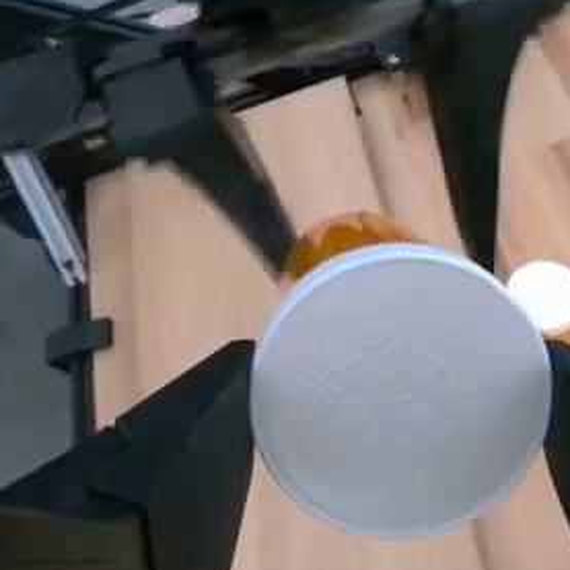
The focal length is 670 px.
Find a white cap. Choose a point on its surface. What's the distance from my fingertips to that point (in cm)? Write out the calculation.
Where the fingertips would meet: at (406, 365), depth ≈ 10.9 cm
White cap: at (400, 389), depth ≈ 9.6 cm
Forward = object depth - fingertip depth = 9.6 - 10.9 = -1.3 cm
Right of the fingertips ≈ -0.2 cm
Down from the fingertips ≈ 0.1 cm
Straight-line distance = √(forward² + right² + down²) = √((-1.3)² + (-0.2)² + 0.1²) = 1.3 cm
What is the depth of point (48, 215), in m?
0.568
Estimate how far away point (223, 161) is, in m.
0.180
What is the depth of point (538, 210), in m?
0.497
